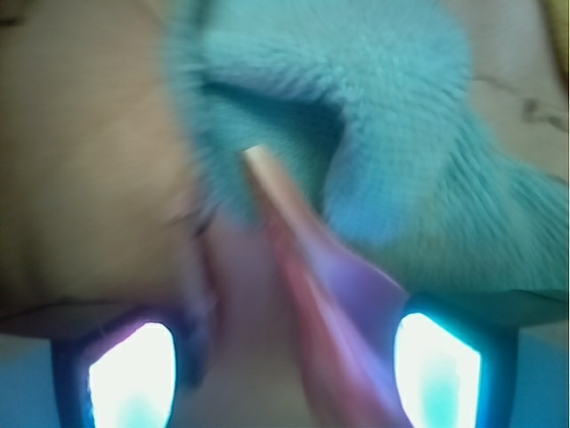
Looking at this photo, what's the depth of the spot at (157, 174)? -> around 8.3cm
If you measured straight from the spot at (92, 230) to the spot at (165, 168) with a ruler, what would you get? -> around 2.7cm
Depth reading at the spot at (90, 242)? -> around 8.0cm
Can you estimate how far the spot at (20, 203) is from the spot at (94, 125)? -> around 3.1cm
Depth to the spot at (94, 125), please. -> around 8.2cm
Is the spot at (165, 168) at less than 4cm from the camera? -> no
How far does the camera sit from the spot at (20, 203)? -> around 7.8cm
